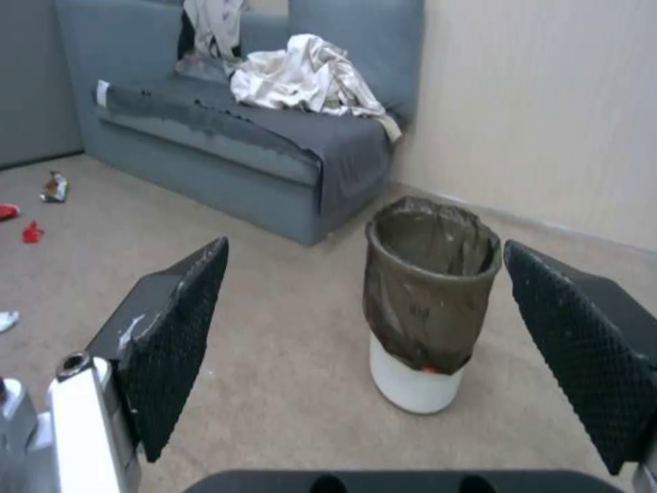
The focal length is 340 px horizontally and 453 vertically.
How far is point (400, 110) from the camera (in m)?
1.486
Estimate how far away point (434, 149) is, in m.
1.568
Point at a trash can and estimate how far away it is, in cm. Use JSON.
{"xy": [434, 257], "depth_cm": 74.0}
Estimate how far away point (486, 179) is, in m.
1.499
